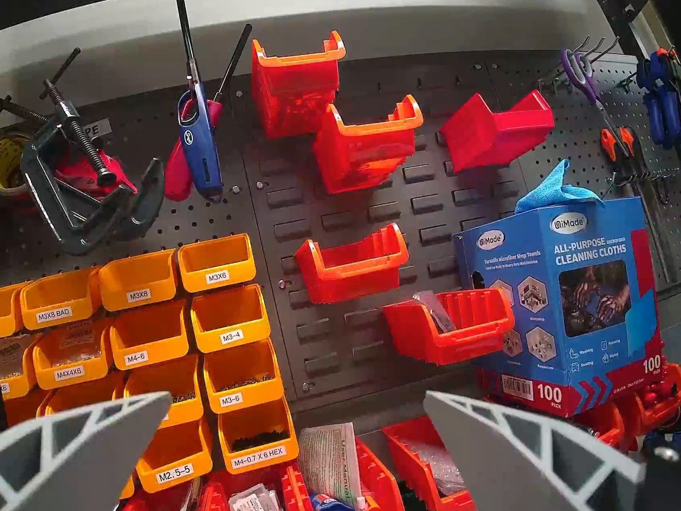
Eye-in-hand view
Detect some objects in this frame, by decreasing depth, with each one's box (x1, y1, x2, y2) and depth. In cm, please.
1. yellow plastic bin: [178, 233, 256, 293], 54.7 cm
2. red plastic bin: [440, 90, 554, 172], 53.2 cm
3. yellow plastic bin: [191, 284, 270, 353], 51.1 cm
4. yellow plastic bin: [218, 397, 299, 474], 50.4 cm
5. yellow plastic bin: [203, 339, 284, 414], 50.3 cm
6. yellow plastic bin: [20, 268, 101, 330], 49.2 cm
7. yellow plastic bin: [110, 299, 189, 370], 48.8 cm
8. yellow plastic bin: [124, 354, 204, 428], 48.8 cm
9. yellow plastic bin: [99, 249, 177, 311], 48.3 cm
10. red plastic bin: [382, 288, 514, 365], 47.3 cm
11. yellow plastic bin: [136, 418, 212, 493], 46.5 cm
12. red plastic bin: [252, 31, 345, 139], 46.2 cm
13. red plastic bin: [313, 94, 424, 194], 45.1 cm
14. red plastic bin: [295, 223, 408, 304], 42.0 cm
15. blue cleaning cloths box: [453, 197, 663, 416], 40.8 cm

